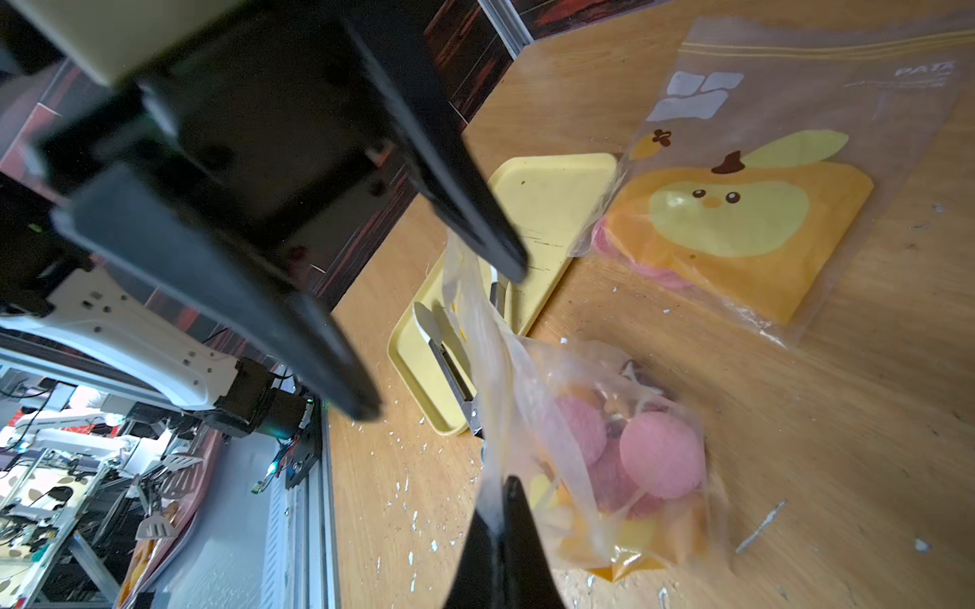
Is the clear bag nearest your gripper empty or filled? filled
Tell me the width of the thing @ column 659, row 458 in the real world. 1.7 inches.
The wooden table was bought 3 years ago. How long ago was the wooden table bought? 3 years ago
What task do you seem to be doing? handling a plastic bag
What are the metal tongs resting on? the yellow tray
